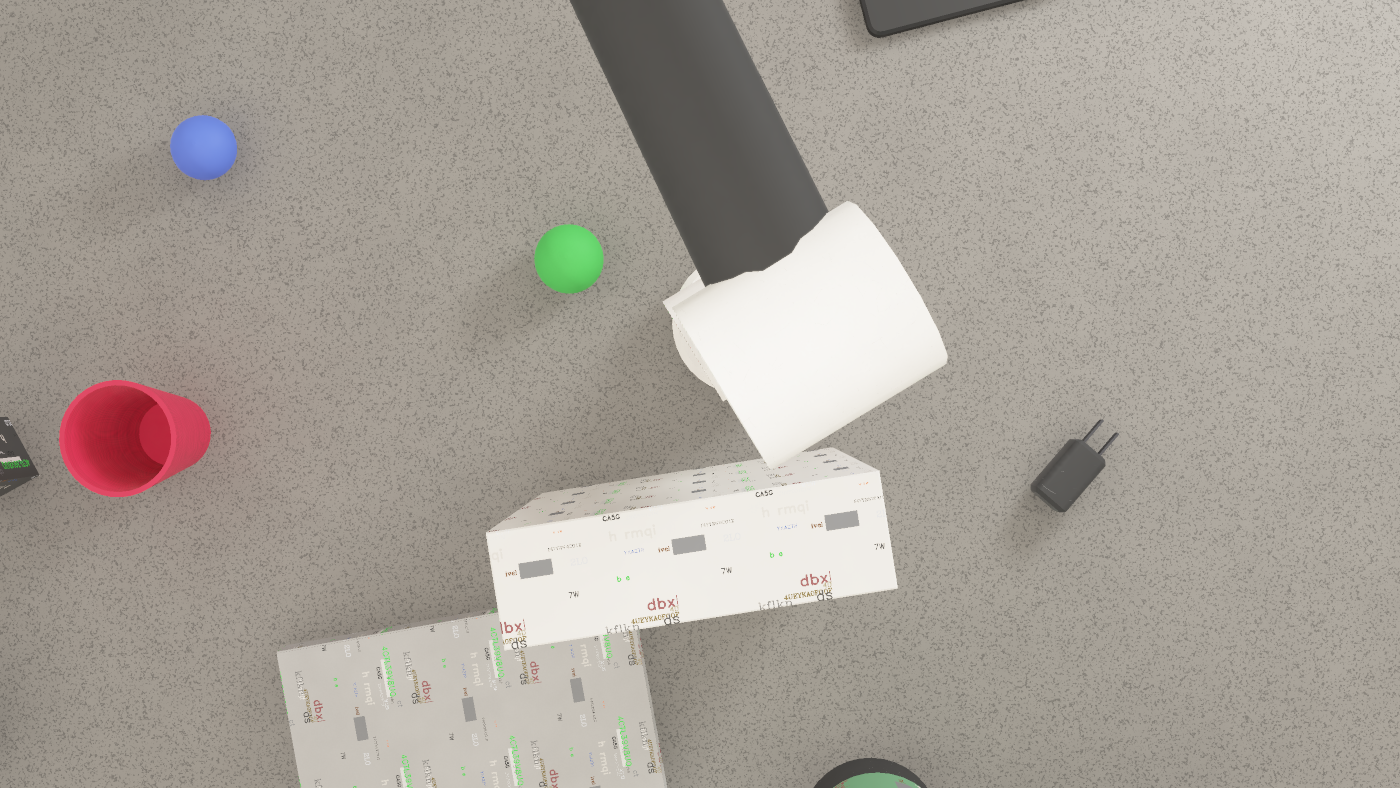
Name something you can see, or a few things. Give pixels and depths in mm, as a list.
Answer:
- ball [203, 147]: 1000 mm

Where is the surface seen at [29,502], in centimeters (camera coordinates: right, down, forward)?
(-42.5, 6.9, 104.1)

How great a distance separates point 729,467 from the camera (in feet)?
3.262

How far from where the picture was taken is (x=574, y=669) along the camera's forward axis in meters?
1.015

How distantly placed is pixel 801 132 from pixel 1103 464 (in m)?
0.280

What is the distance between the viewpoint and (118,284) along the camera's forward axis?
104.0 cm

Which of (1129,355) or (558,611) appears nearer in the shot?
(558,611)

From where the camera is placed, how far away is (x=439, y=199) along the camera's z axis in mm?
1040

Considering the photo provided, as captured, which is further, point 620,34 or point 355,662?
point 355,662

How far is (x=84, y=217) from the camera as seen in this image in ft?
3.412

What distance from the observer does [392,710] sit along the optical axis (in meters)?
1.015

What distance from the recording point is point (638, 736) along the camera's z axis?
101.5 centimetres

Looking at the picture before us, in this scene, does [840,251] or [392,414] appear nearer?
[840,251]

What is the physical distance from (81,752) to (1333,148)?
880 millimetres

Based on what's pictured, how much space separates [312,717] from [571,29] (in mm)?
459

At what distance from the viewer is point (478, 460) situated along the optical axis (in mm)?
1041

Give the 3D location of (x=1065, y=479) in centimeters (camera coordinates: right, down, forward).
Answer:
(22.6, 5.3, 101.5)

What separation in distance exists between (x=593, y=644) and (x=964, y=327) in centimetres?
30.6
